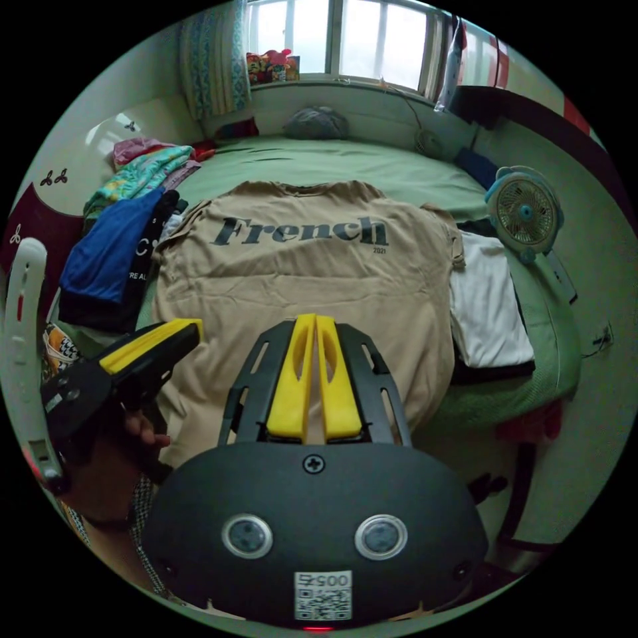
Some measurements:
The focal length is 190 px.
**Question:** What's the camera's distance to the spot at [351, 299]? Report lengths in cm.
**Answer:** 30.6 centimetres

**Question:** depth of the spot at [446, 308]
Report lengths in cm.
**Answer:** 26.0 centimetres

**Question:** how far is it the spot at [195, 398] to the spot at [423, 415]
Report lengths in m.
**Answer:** 0.357 metres

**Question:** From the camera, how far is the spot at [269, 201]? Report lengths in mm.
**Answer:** 416 millimetres

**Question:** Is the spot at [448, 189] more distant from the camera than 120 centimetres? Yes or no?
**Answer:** no

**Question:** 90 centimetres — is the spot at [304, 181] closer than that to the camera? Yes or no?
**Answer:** yes

